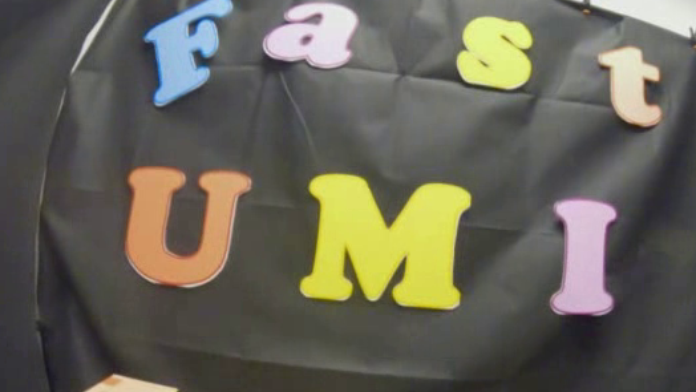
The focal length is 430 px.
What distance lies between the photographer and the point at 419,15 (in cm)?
104.1

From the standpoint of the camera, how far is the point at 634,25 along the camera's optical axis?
1.021 meters

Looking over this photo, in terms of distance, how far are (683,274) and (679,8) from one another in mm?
1083

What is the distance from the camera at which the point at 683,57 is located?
3.224 feet

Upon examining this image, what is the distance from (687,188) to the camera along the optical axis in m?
0.899

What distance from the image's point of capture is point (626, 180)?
0.903 m

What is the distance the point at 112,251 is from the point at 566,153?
1.127 metres

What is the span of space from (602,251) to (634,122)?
1.413ft

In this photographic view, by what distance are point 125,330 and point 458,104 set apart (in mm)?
988

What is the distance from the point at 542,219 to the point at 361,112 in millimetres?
499

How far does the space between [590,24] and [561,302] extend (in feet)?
3.099

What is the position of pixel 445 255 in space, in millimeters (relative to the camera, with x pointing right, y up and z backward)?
(205, -144, -881)

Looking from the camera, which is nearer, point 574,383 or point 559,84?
point 574,383

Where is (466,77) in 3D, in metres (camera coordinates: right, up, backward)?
(0.272, 0.343, -0.992)

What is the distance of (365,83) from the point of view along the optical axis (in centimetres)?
98.9

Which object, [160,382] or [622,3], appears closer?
[160,382]

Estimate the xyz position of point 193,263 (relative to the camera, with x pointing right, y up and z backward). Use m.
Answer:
(-0.352, -0.156, -0.907)

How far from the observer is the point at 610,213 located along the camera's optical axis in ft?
2.895

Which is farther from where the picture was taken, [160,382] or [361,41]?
[361,41]

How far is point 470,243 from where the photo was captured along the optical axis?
886mm

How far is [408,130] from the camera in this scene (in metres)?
0.955
